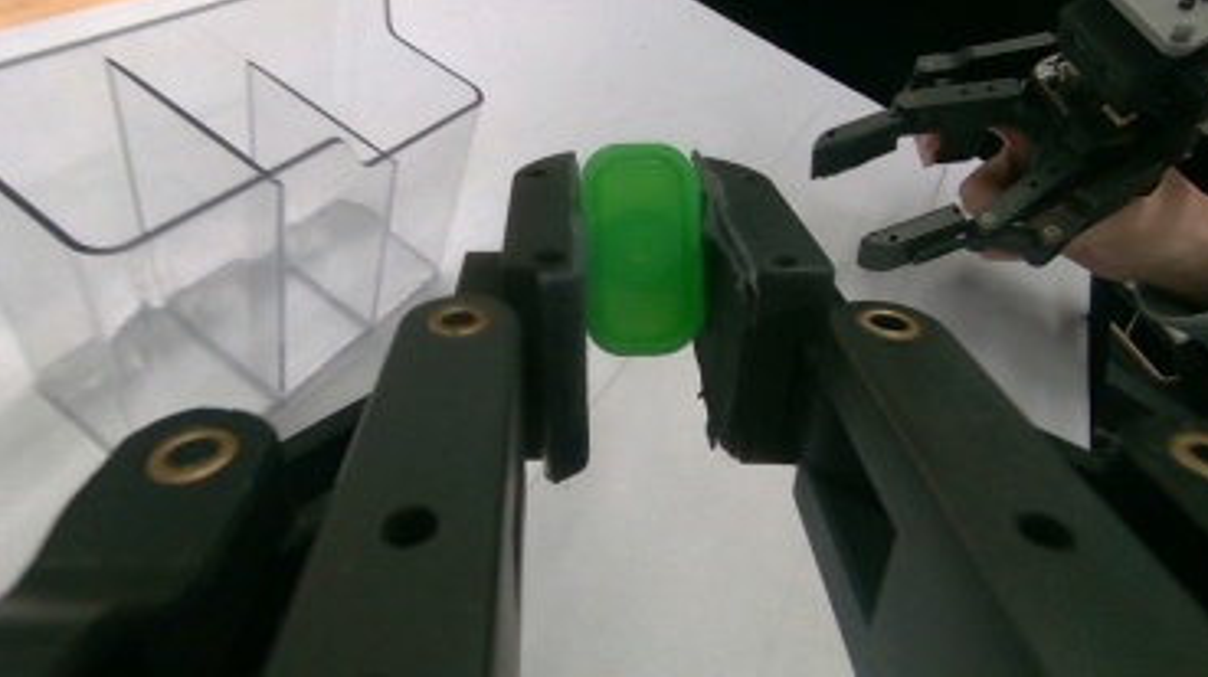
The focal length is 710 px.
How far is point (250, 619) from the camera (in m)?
0.060
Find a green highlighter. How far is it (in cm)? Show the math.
Pixel: (640, 184)
Opposite edges: (643, 145), (643, 354)
Apparent span = 354 − 145 = 209 px
Real span ≈ 3.1 cm
Distance from the camera = focal length × real span ÷ apparent span = 710 × 3.1 ÷ 209 = 10.5 cm
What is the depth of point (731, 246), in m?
0.095
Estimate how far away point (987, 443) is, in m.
0.062
